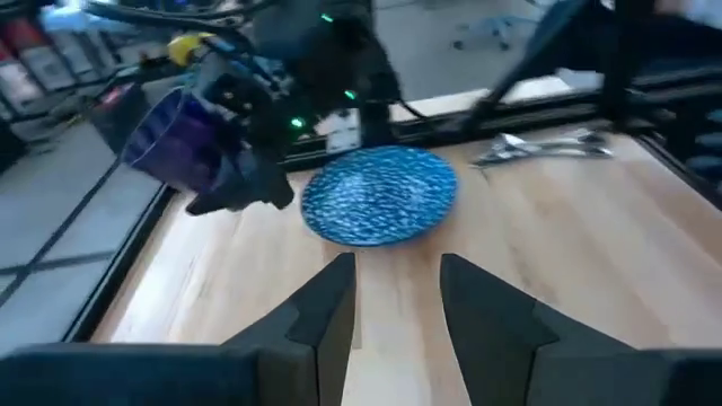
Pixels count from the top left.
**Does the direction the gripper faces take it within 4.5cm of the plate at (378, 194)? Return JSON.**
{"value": false}

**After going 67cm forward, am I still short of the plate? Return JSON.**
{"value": false}

